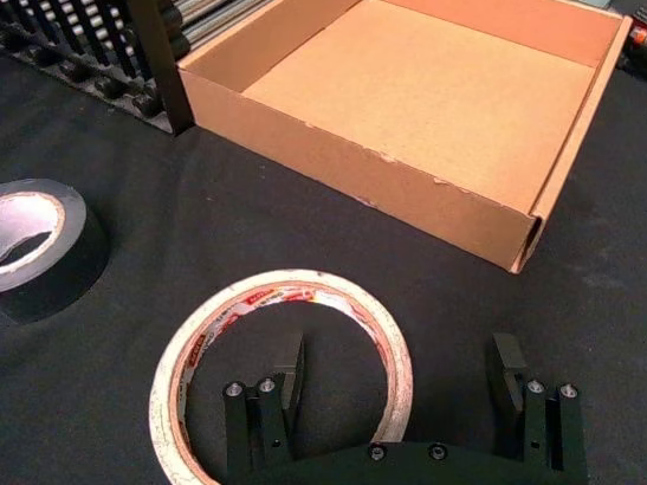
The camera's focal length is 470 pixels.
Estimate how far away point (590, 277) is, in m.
0.212
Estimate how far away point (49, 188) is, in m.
0.203
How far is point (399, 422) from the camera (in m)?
0.162
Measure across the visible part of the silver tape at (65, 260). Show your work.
Actual size ≈ 5.7 cm
Edges: (54, 181), (54, 312)
Size in the image = 312 − 181 = 131 px
